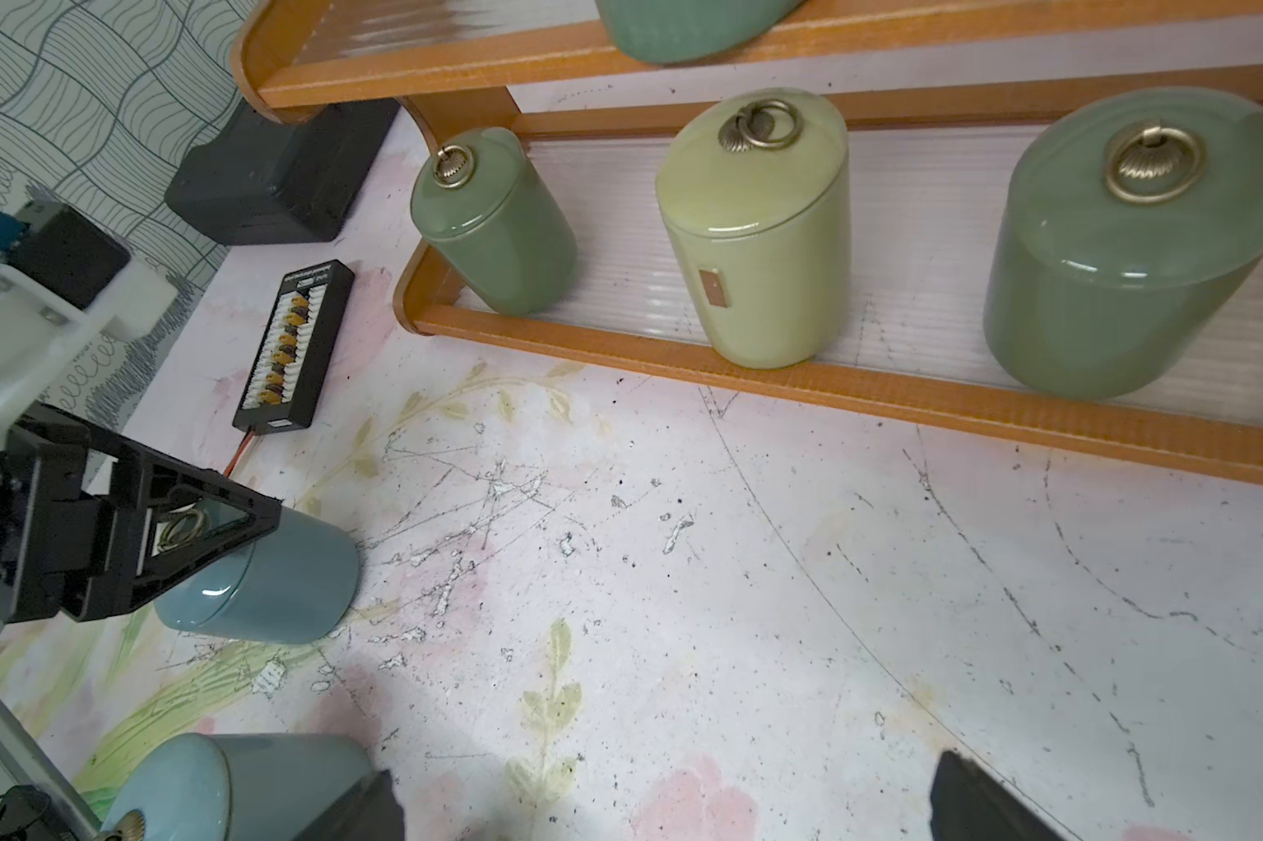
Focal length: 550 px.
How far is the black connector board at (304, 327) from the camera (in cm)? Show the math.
Physical span ≈ 14.7 cm
Endpoints: (268, 432), (328, 262)
Span in the image = √((328 − 268)² + (432 − 262)²) = 180 px
Depth = focal length × physical span ÷ span in the image = 550 × 14.7 ÷ 180 = 44.9 cm
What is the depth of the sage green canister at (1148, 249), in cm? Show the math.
Physical span ≈ 7.8 cm
Endpoints: (1028, 148), (1218, 308)
Span in the image = √((1218 − 1028)² + (308 − 148)²) = 248 px
Depth = focal length × physical span ÷ span in the image = 550 × 7.8 ÷ 248 = 17.3 cm
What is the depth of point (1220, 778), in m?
0.19
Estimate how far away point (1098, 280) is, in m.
0.17
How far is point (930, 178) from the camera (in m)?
0.31
